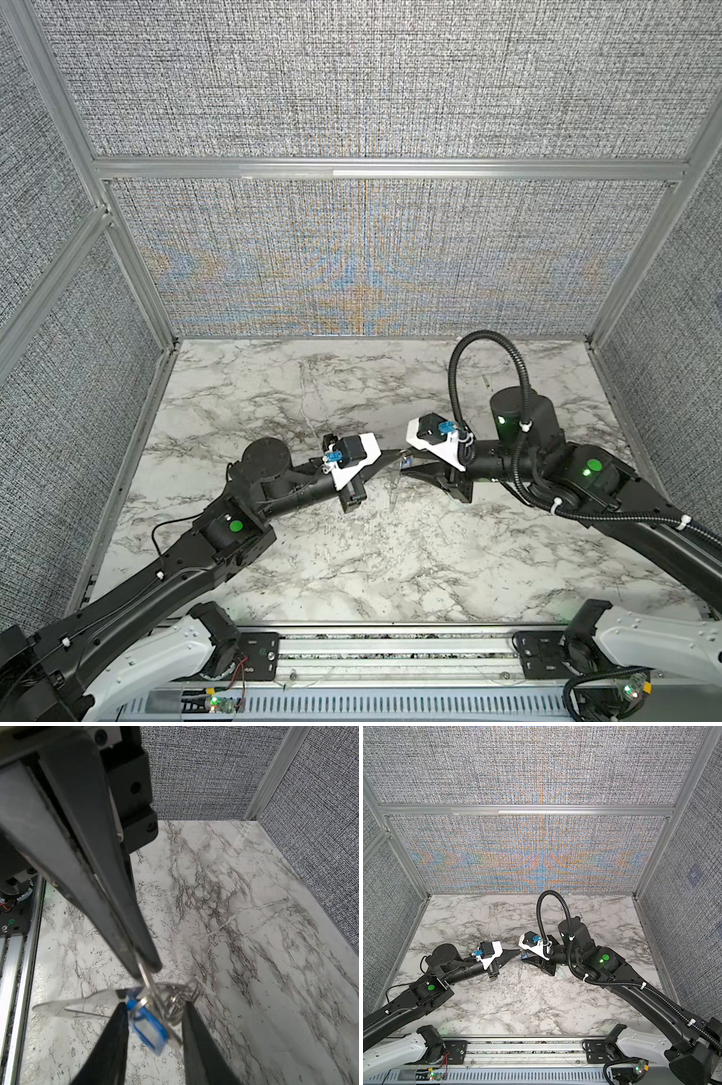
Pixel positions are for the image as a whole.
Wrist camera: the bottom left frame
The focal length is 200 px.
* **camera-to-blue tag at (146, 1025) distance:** 7.8 centimetres
